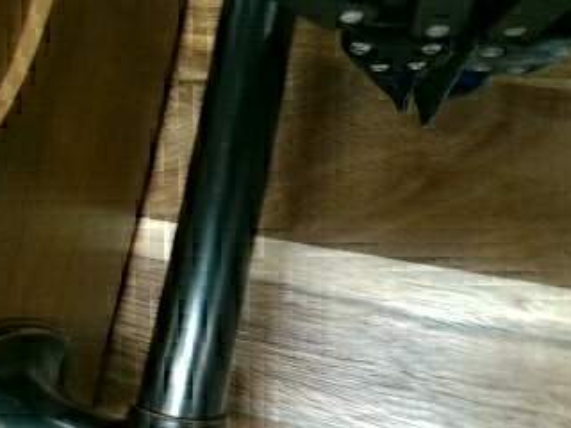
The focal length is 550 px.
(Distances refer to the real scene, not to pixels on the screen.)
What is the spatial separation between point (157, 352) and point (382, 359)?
0.089 m

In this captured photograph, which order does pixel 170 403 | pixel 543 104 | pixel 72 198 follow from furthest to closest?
pixel 543 104 > pixel 72 198 > pixel 170 403

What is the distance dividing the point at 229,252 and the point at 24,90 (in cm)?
6.7

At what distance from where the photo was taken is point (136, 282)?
0.706 feet

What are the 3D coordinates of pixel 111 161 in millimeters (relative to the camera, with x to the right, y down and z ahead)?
(-59, -18, 190)

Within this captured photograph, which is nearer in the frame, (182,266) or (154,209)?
(182,266)

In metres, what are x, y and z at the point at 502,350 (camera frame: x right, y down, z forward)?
(0.075, 0.047, 0.190)

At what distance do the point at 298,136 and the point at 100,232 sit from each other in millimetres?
81

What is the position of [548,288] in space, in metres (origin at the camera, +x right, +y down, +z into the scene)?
(0.092, 0.026, 0.190)

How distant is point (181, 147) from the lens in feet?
0.726

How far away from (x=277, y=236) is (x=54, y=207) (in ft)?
0.263

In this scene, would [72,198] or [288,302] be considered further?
[288,302]

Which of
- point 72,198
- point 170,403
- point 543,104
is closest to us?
point 170,403

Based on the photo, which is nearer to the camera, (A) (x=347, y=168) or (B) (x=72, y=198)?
(B) (x=72, y=198)

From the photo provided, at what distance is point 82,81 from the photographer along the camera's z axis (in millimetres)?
168

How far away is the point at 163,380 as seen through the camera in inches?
5.42

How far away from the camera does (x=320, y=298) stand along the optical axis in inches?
8.02

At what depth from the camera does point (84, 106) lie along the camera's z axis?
0.560 feet

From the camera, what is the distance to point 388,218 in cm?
20.4

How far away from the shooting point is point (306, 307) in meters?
0.204

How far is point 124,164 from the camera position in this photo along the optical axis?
19.8 cm

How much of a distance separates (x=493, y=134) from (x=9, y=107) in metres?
0.159

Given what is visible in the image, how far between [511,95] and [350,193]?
0.071 metres
